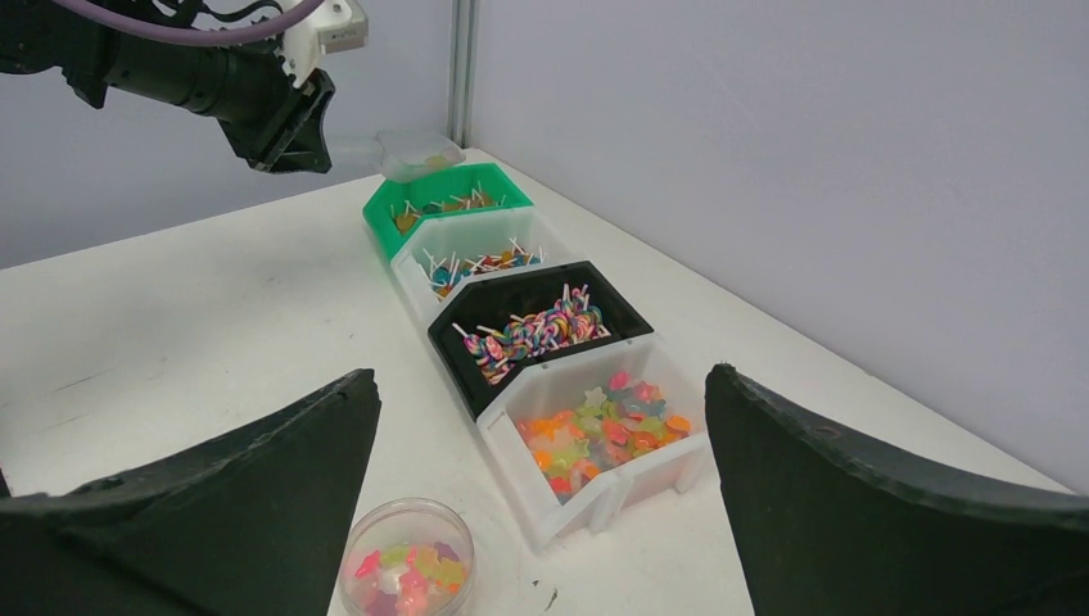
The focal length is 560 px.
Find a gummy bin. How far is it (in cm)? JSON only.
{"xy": [550, 390], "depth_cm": 48.0}
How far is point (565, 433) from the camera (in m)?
0.495
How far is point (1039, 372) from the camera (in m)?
0.531
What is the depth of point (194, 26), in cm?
38.3
